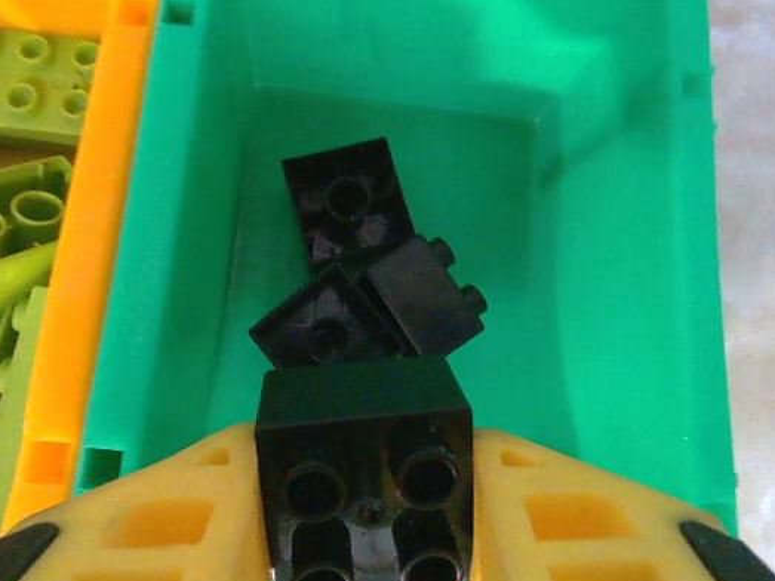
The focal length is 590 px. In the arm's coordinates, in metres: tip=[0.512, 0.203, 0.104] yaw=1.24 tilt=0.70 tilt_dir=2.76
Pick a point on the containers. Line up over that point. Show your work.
Containers: pixel (593, 178)
Spot straight below the gripper: (359, 462)
Gap right in the image ≈ 0.066 m
Gap up in the image ≈ 0.066 m
Image right, in the arm's axes = (cos(yaw), sin(yaw)) = (cos(1.24), sin(1.24)) = (0.325, 0.946)
Image up, in the arm's axes = (-sin(yaw), cos(yaw)) = (-0.946, 0.325)
Move = gap right × image right + gap up × image up = 0.066 × (0.325, 0.946) + 0.066 × (-0.946, 0.325) = (-0.041, 0.084) m
Target = tip + move = (0.512, 0.203) + (-0.041, 0.084) = (0.471, 0.287) m
Length of the move = √((-0.041)² + 0.084²) = 0.093 m
Lined up before moving (within 0.02 m)? 0.093 ≥ 0.02, so no
